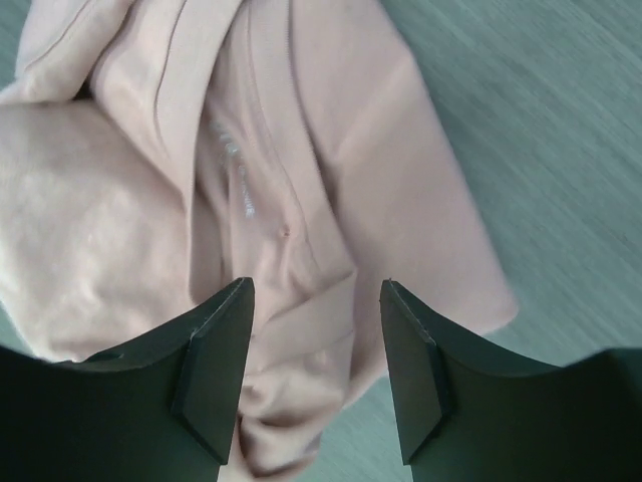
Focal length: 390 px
What depth does the camera see the point at (269, 463) at?
A. 29.1 cm
B. 18.5 cm
C. 45.7 cm
D. 11.8 cm
B. 18.5 cm
From the camera's point of view, is the point at (365, 60) more than 7 cm away?
A. No
B. Yes
B. Yes
The point at (587, 58) or the point at (10, 165), farther from camera?
A. the point at (10, 165)
B. the point at (587, 58)
B. the point at (587, 58)
Give me the direct distance from the point at (587, 58) to the point at (365, 60).
A. 5.3 cm
B. 10.8 cm
C. 7.6 cm
B. 10.8 cm
What's the camera depth reading for the point at (327, 206)?
A. 19.5 cm
B. 34.0 cm
C. 103.8 cm
D. 59.4 cm
A. 19.5 cm
At what distance from the camera does the point at (132, 228) appear?
A. 18.3 cm
B. 5.0 cm
C. 9.5 cm
A. 18.3 cm
depth of the point at (335, 356)
A. 36.3 cm
B. 71.5 cm
C. 18.4 cm
C. 18.4 cm
What is the true 3D distance from the point at (335, 356) to the point at (269, 463)?
A. 6.0 cm
B. 10.1 cm
C. 3.6 cm
A. 6.0 cm
